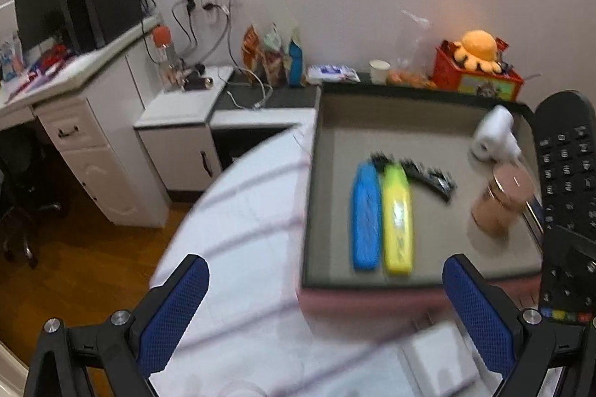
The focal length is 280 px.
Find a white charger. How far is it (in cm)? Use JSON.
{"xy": [441, 360], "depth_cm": 15.0}
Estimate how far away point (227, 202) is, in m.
0.266
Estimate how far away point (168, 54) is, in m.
0.871
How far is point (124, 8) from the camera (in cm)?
69.8
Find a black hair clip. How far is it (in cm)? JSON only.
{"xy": [429, 178], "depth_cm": 27.1}
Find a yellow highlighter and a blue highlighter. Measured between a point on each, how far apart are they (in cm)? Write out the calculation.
Yellow highlighter: at (397, 217), depth ≈ 23.5 cm
Blue highlighter: at (367, 213), depth ≈ 24.1 cm
Offset across the image ≈ 2.5 cm
Depth offset = 24.1 − 23.5 = 0.6 cm
Distance = √(offset across the image² + depth offset²) = √(2.5² + 0.6²) = 2.6 cm
